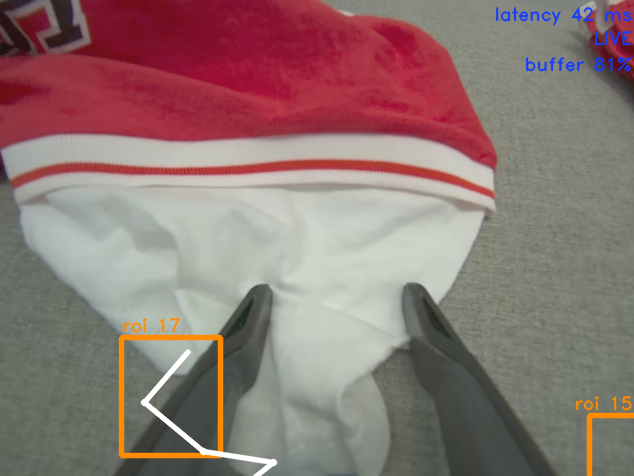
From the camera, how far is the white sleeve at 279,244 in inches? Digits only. 4.0
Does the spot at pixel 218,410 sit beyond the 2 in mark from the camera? yep
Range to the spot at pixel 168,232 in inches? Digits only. 3.7
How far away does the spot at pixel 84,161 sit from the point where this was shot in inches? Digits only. 3.9
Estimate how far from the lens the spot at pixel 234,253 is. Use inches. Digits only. 3.9
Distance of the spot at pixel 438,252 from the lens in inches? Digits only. 4.1
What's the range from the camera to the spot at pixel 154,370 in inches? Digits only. 3.6
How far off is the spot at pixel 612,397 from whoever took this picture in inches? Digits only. 3.2
